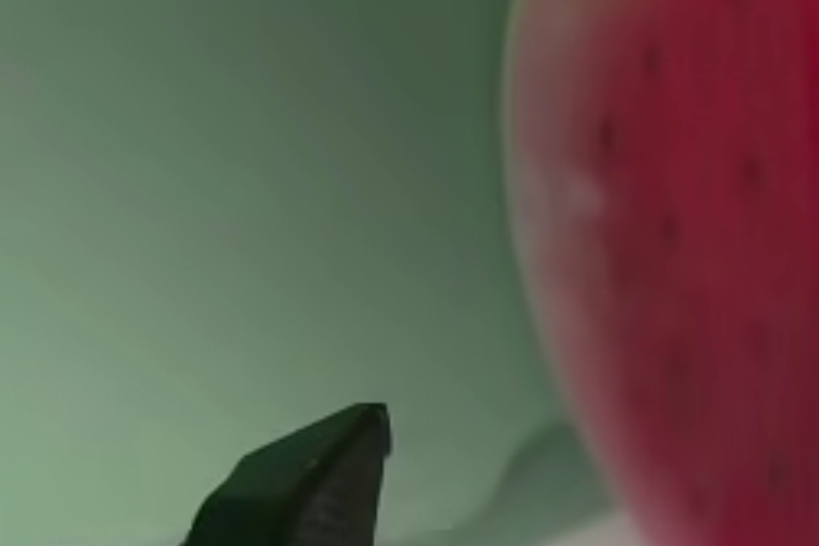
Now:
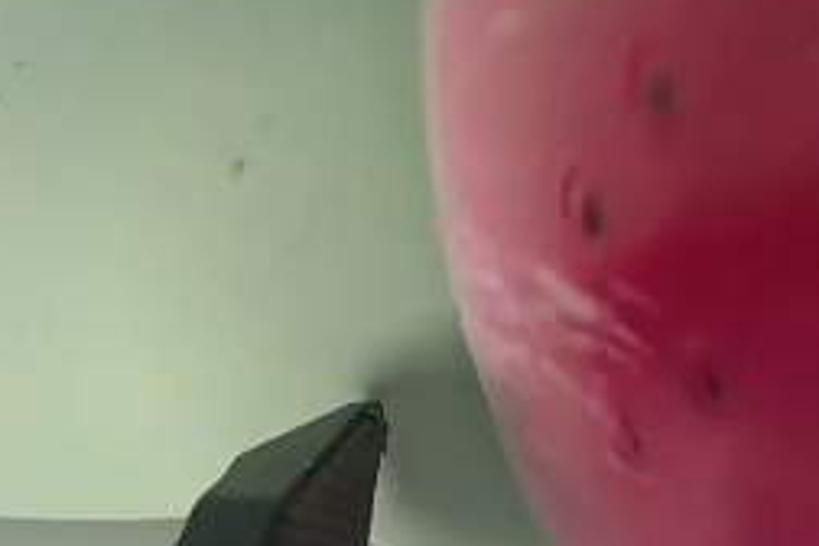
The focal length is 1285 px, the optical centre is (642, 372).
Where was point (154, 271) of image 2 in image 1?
[102, 362]
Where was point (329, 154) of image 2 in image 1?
[199, 254]
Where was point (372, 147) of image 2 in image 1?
[226, 243]
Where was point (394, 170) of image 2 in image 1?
[246, 254]
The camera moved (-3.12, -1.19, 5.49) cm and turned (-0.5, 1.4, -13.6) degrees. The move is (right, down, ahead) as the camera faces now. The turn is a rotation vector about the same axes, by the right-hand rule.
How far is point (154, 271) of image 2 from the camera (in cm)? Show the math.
Match in image 1: (102, 362)
Lens distortion: small
Corrected for the turn = (102, 362) rotated by (0.5, -1.4, 13.6) degrees = (84, 219)
Disparity in x = 84 - 154 = -70 px
Pixels from centre = 84 - 642 = -558 px
Depth = (focal length * move right - pixels from centre * move ahead) / disparity = (1285 * (-3.12) - (-558) * 5.49) / (-70) = (-4009.2 - (-3063.42)) / (-70) = -945.78 / (-70) = 13.5 cm
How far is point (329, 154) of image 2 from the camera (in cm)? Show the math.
Match in image 1: (199, 254)
Lens distortion: small
Corrected for the turn = (199, 254) rotated by (0.5, -1.4, 13.6) degrees = (205, 136)
Disparity in x = 205 - 329 = -124 px
Pixels from centre = 205 - 642 = -437 px
Depth = (focal length * move right - pixels from centre * move ahead) / disparity = (1285 * (-3.12) - (-437) * 5.49) / (-124) = (-4009.2 - (-2399.13)) / (-124) = -1610.07 / (-124) = 13.0 cm
